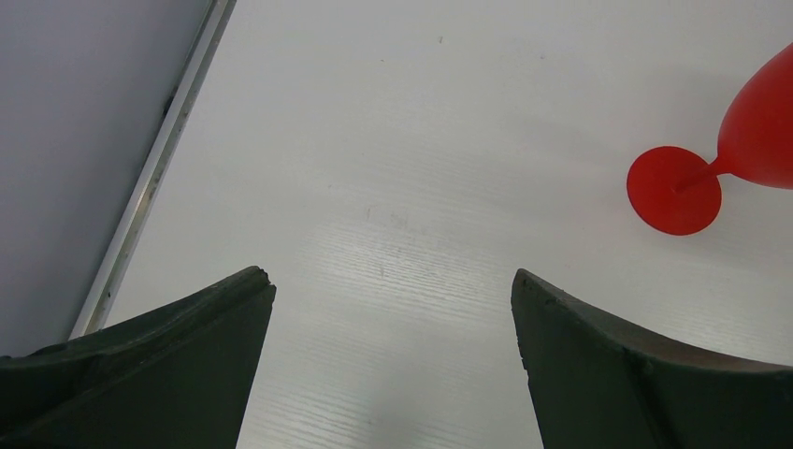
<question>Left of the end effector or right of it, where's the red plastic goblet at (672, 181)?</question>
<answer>Right, that's it.</answer>
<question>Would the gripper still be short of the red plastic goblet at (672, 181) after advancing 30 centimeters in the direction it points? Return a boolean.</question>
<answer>false</answer>
